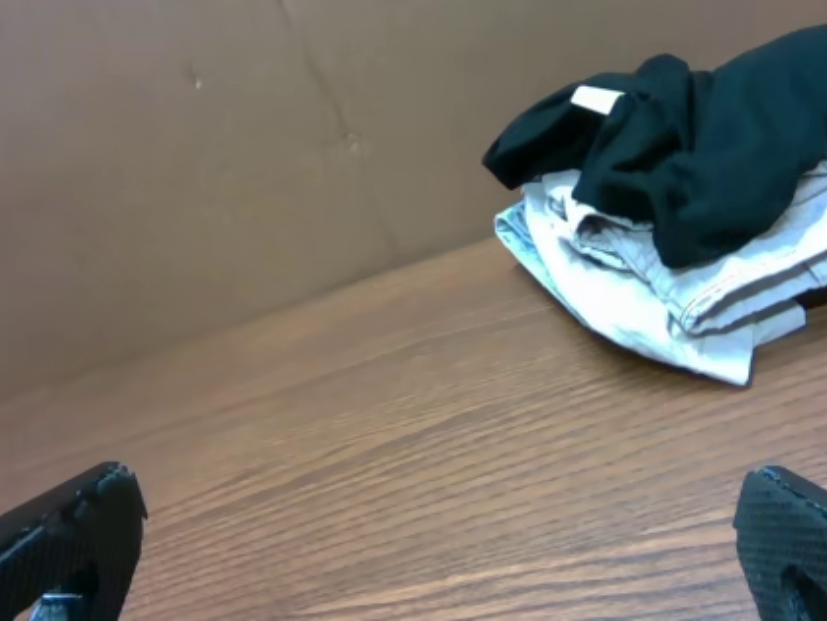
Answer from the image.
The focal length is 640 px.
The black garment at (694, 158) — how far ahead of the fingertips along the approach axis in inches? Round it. 11
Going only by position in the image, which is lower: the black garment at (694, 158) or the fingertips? the fingertips
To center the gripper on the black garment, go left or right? right
